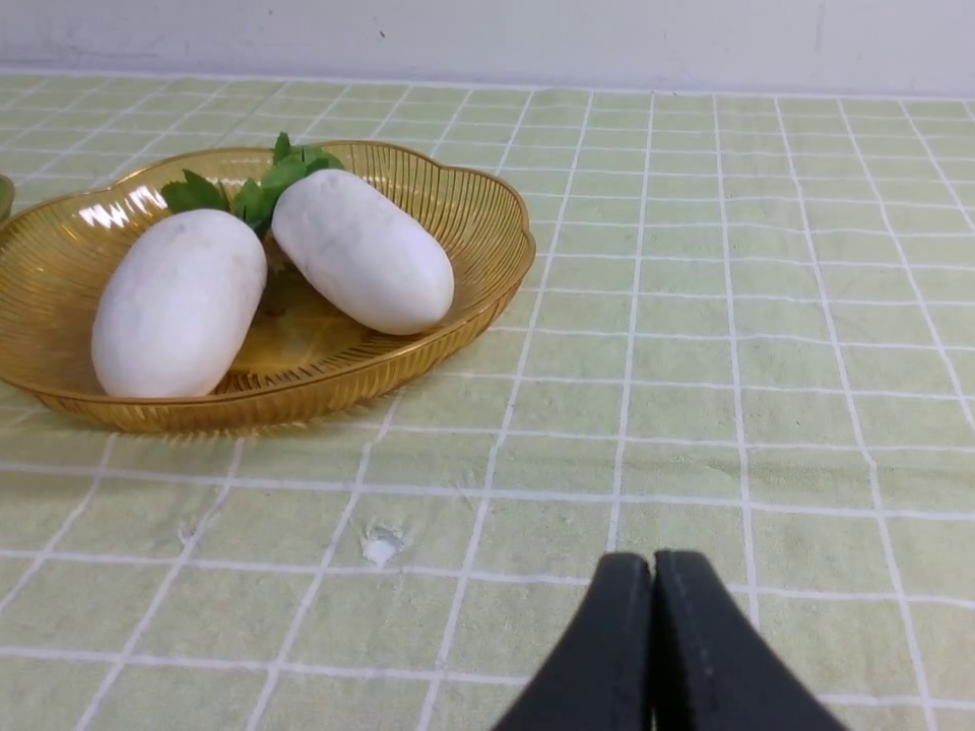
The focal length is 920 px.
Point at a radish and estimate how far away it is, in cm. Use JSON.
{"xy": [366, 255], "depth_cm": 40.2}
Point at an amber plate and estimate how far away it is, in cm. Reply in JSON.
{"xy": [18, 295], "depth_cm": 41.2}
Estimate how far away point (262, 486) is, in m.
0.34
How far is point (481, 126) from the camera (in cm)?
66.6
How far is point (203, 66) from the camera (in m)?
0.76
